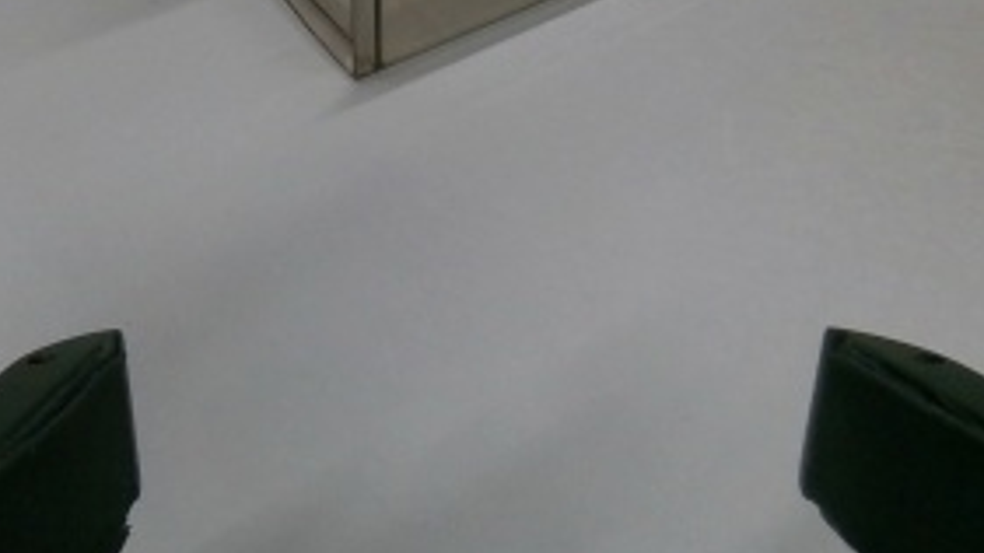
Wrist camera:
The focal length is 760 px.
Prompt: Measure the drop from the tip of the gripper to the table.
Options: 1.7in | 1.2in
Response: 1.2in

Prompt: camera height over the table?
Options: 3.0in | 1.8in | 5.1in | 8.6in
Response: 5.1in

